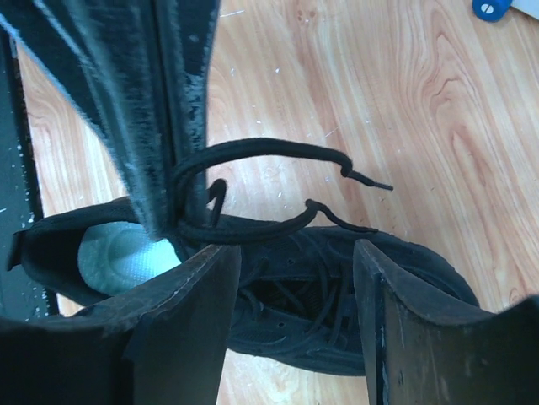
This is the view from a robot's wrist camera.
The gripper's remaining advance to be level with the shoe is 4.8 cm.
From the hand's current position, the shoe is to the left.
